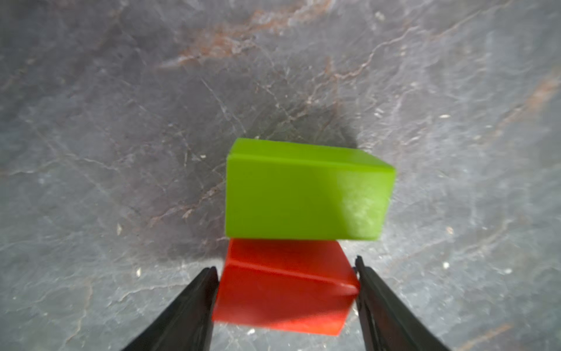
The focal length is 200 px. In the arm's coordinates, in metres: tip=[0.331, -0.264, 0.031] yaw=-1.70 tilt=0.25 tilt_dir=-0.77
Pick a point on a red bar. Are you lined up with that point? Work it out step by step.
Red bar: pixel (282, 292)
Where the gripper would land: (283, 281)
Error right in the image ≈ -0.002 m
Error up in the image ≈ 0.011 m (measured parallel to the ground, though from here the point appears below the landing spot)
Image right, in the arm's axes = (cos(yaw), sin(yaw)) = (cos(-1.70), sin(-1.70)) = (-0.129, -0.992)
Image up, in the arm's axes = (-sin(yaw), cos(yaw)) = (0.992, -0.129)
Move = error right × image right + error up × image up = -0.002 × (-0.129, -0.992) + 0.011 × (0.992, -0.129) = (0.011, 0.001) m
New position = tip + move = (0.331, -0.264) + (0.011, 0.001) = (0.342, -0.263) m
Length of the move = √(0.011² + 0.001²) = 0.011 m
Lined up (within 0.02 m)? 0.011 < 0.02, so yes
